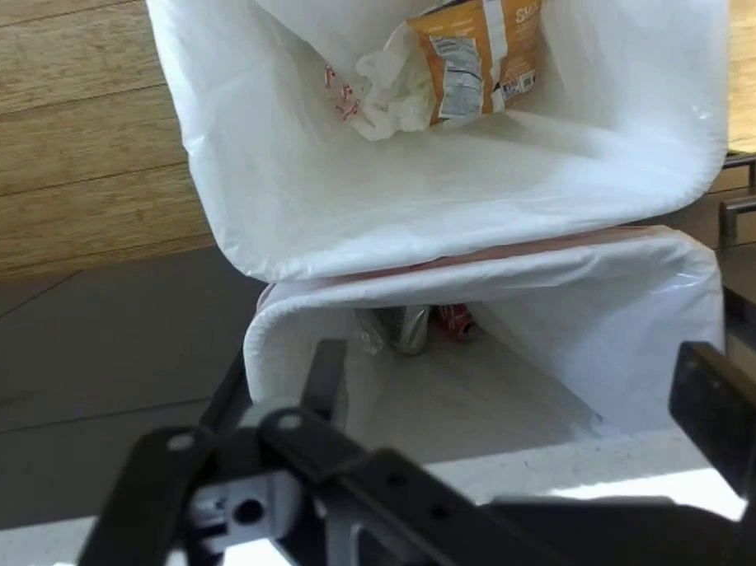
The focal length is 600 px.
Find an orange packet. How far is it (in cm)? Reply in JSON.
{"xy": [479, 34], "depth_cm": 64.4}
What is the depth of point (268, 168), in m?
0.522
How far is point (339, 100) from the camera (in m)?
0.786
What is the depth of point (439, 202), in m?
0.527
